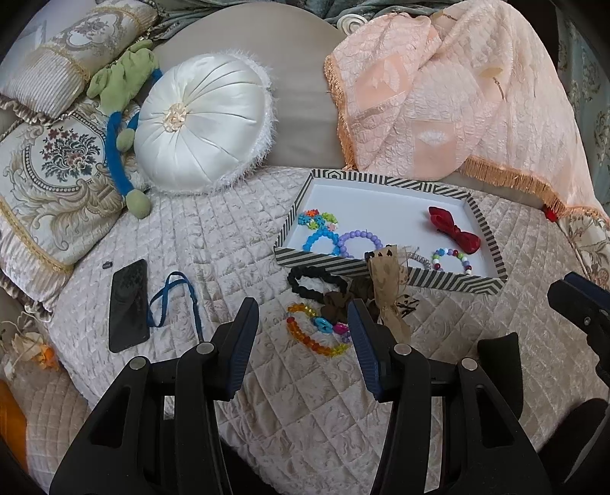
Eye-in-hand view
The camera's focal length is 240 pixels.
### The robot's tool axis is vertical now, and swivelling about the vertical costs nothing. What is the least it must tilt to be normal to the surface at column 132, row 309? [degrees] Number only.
1

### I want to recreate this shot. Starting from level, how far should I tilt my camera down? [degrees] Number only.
44

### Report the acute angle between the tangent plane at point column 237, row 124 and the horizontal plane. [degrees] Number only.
67

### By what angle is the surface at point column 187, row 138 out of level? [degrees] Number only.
53

